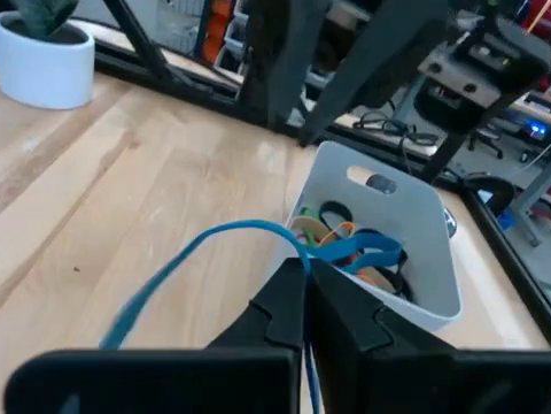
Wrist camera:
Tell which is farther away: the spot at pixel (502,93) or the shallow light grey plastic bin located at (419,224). The shallow light grey plastic bin located at (419,224).
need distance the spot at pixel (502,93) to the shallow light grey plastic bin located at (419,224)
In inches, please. 9.0 in.
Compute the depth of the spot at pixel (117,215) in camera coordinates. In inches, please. 12.8 in.
